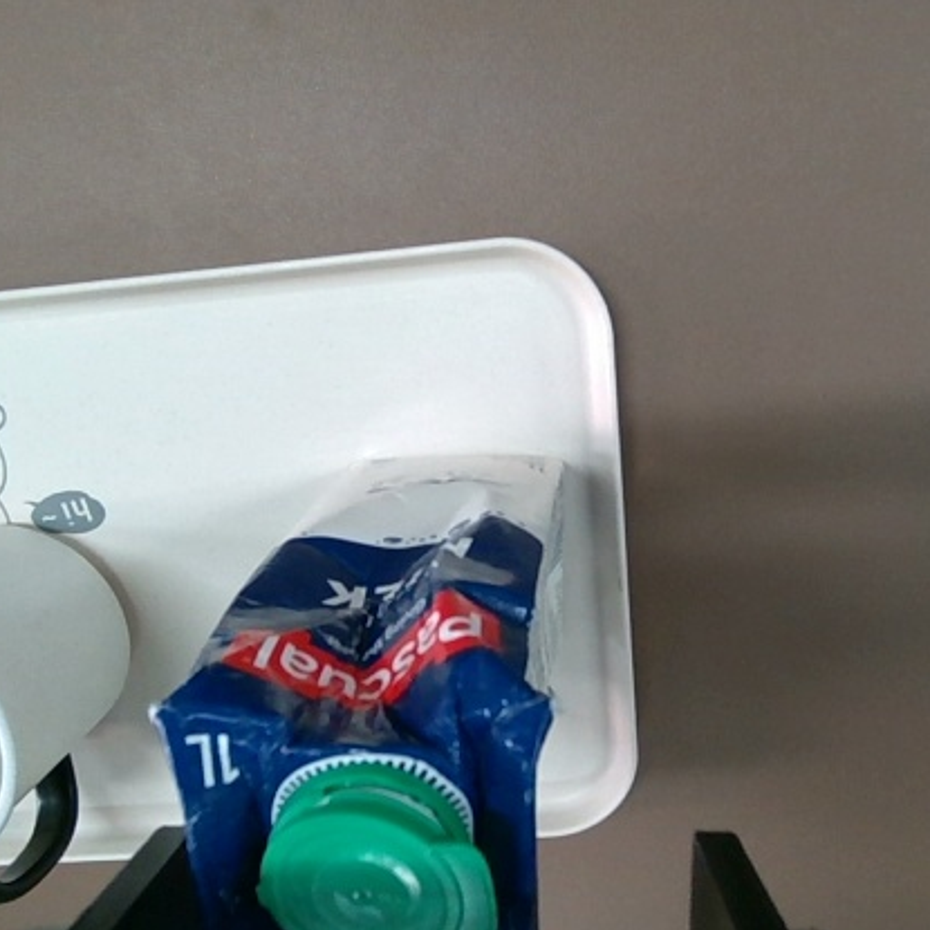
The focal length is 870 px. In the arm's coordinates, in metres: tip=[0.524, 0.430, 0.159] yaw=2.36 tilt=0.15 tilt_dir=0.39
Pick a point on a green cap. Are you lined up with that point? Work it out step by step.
Green cap: pixel (377, 879)
Spot straight below the gripper: (457, 856)
Error right in the image ~ -0.008 m
Error up in the image ~ 0.021 m (measured in the arm's xy plane; from this camera angle, the point appears below the landing spot)
Image right, in the arm's axes = (cos(yaw), sin(yaw)) = (cos(2.36), sin(2.36)) = (-0.710, 0.704)
Image up, in the arm's axes = (-sin(yaw), cos(yaw)) = (-0.704, -0.710)
Move = error right * image right + error up * image up = -0.008 * (-0.710, 0.704) + 0.021 * (-0.704, -0.710) = (-0.009, -0.021) m
New position = tip + move = (0.524, 0.430) + (-0.009, -0.021) = (0.515, 0.409) m
Length of the move = sqrt((-0.009)**2 + (-0.021)**2) = 0.023 m
Lined up (within 0.02 m)? 0.023 >= 0.02, so no
